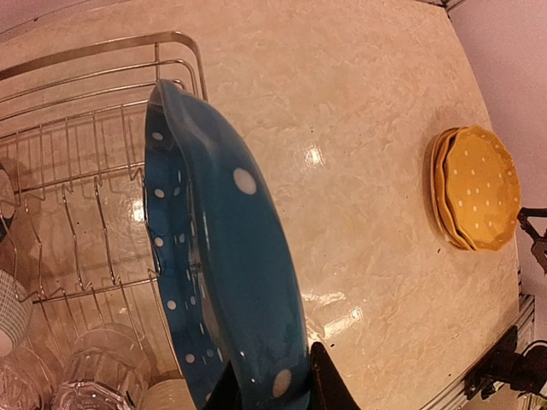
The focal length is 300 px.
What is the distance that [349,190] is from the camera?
1.183ft

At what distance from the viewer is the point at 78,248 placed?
26.0cm

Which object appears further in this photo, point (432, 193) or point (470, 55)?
point (470, 55)

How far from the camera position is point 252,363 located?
64 mm

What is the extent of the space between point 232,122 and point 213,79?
0.184 ft

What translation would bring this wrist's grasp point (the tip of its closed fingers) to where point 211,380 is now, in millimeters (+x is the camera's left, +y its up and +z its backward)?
(43, -66, -82)

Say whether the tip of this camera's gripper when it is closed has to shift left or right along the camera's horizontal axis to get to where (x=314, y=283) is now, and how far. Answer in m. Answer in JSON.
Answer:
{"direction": "right", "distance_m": 0.044}

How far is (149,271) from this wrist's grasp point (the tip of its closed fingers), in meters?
0.226

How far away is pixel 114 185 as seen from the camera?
276mm

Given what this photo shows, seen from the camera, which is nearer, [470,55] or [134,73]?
[134,73]

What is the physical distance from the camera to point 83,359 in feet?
0.619

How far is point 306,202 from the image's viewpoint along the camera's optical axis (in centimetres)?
34.1

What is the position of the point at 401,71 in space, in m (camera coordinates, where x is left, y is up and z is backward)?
(-0.196, 0.208, -0.408)

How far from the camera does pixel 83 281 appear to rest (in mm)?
258

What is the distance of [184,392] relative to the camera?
24.9 centimetres

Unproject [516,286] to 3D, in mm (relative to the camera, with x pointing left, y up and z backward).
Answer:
(-530, -177, -496)

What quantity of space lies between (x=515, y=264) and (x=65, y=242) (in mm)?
773

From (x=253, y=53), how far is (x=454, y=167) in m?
0.312

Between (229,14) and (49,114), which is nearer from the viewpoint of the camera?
(49,114)

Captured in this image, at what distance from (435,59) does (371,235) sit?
34.9 cm

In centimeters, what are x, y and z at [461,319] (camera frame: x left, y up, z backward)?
(-31.8, -19.3, -42.3)

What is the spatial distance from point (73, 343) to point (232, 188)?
308 mm

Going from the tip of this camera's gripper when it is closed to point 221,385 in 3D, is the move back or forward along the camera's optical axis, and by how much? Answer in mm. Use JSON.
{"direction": "back", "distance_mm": 26}

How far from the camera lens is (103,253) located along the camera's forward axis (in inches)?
10.56

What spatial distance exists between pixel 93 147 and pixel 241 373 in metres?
0.291

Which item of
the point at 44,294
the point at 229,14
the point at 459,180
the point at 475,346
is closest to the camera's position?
the point at 44,294

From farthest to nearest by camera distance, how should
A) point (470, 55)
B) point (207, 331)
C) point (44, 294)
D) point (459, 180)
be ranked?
point (470, 55), point (459, 180), point (44, 294), point (207, 331)
